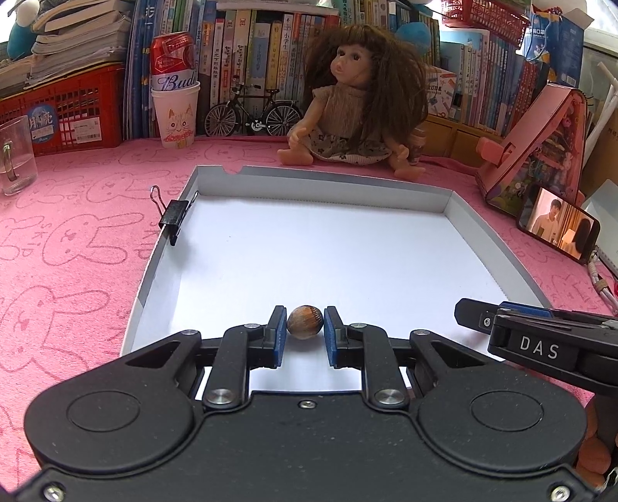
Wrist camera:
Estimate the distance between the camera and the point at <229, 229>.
24.3 centimetres.
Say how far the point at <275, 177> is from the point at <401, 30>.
39.3 centimetres.
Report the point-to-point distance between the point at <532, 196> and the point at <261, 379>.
43.5 centimetres.
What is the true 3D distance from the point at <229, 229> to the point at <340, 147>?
23.8 centimetres.
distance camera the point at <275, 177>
28.5 centimetres.
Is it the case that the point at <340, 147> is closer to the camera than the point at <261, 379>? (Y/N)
N.
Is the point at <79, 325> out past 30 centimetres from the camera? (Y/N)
N.
